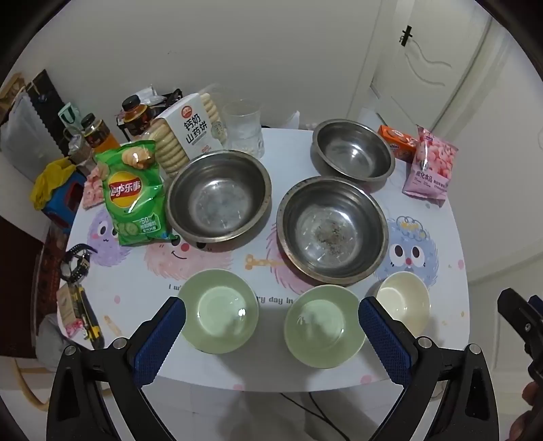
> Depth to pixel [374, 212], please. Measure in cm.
It's 32.5 centimetres away.
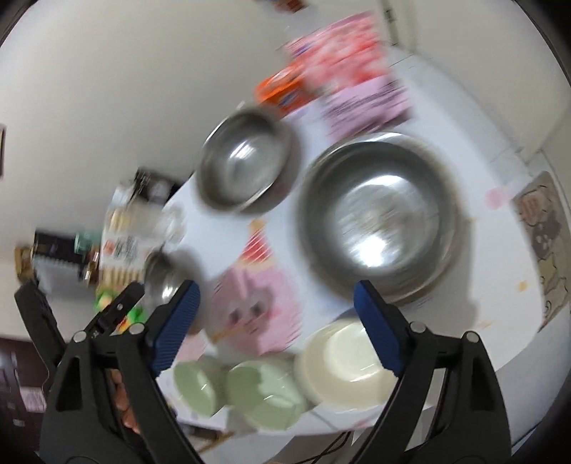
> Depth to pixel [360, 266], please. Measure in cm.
It's 24.1 centimetres away.
